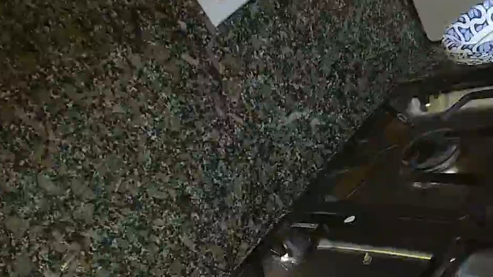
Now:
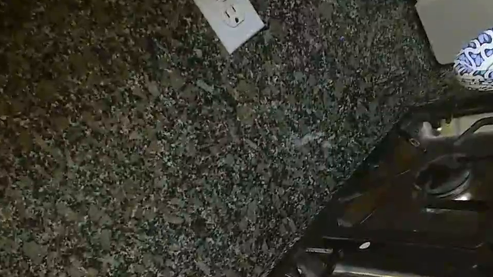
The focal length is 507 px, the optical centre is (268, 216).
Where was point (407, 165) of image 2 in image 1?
[394, 140]
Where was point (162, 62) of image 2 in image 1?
[146, 34]
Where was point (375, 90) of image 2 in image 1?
[364, 66]
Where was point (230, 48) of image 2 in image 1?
[215, 21]
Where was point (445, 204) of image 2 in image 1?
[432, 178]
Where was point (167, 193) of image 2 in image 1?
[151, 168]
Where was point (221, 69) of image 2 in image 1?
[206, 42]
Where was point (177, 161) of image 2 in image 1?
[161, 135]
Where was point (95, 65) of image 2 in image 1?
[77, 37]
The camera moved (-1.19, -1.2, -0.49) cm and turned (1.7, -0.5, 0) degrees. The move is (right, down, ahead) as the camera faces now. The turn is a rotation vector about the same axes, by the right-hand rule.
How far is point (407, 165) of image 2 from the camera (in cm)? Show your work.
In image 1: (394, 140)
Lens distortion: small
Without the rotation = (394, 140) rotated by (-1.7, 0.5, 0) degrees = (398, 155)
Parallax in y = 155 - 165 = -10 px
Pixels from centre = 155 - 216 = -61 px
Depth = (focal length * move down - pixels from centre * move ahead) / parallax = (507 * (-1.2) - (-61) * (-0.49)) / (-10) = (-608.4 - 29.89) / (-10) = -638.29 / (-10) = 63.8 cm
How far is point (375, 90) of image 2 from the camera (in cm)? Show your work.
In image 1: (364, 66)
Lens distortion: small
Without the rotation = (364, 66) rotated by (-1.7, 0.5, 0) degrees = (368, 82)
Parallax in y = 82 - 90 = -8 px, too small to triangulate
Estimated depth ~ 77.9 cm
